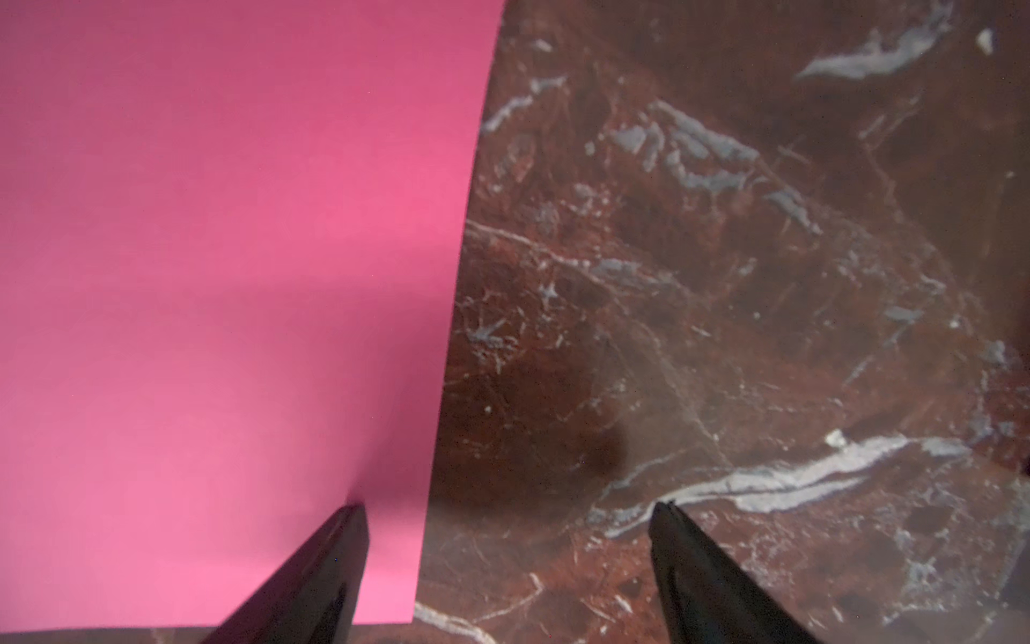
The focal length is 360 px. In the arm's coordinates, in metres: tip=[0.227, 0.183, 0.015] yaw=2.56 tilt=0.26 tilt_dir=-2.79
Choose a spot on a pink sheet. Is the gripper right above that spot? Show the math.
Pink sheet: pixel (237, 148)
Spot straight below the gripper: (503, 501)
Error right in the image ≈ -0.053 m
Error up in the image ≈ 0.085 m
Image right, in the arm's axes = (cos(yaw), sin(yaw)) = (cos(2.56), sin(2.56)) = (-0.836, 0.549)
Image up, in the arm's axes = (-sin(yaw), cos(yaw)) = (-0.549, -0.836)
Move = error right × image right + error up × image up = -0.053 × (-0.836, 0.549) + 0.085 × (-0.549, -0.836) = (-0.002, -0.100) m
Goal = tip + move = (0.227, 0.183) + (-0.002, -0.100) = (0.225, 0.083) m
Length of the move = √((-0.002)² + (-0.100)²) = 0.100 m
Lined up (within 0.02 m)? 0.100 ≥ 0.02, so no
